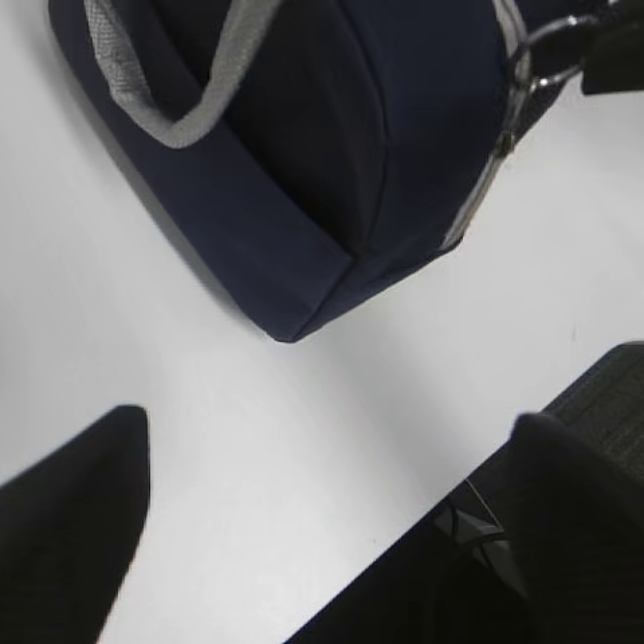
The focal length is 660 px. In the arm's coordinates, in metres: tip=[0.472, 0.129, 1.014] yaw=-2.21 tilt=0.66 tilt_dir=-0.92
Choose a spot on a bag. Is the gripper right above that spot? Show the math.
Bag: pixel (336, 134)
Going straight down, the gripper lands at: (230, 474)
Offset right in the picture ≈ 0.015 m
Offset up in the picture ≈ 0.107 m
Picture right, in the arm's axes = (cos(yaw), sin(yaw)) = (cos(-2.21), sin(-2.21)) = (-0.597, -0.803)
Picture up, in the arm's axes = (-sin(yaw), cos(yaw)) = (0.803, -0.597)
Move = offset right × picture right + offset up × picture up = 0.015 × (-0.597, -0.803) + 0.107 × (0.803, -0.597) = (0.077, -0.076) m
Goal = tip + move = (0.472, 0.129) + (0.077, -0.076) = (0.549, 0.053) m
Length of the move = √(0.077² + (-0.076)²) = 0.108 m
Lined up (within 0.02 m)? 0.108 ≥ 0.02, so no
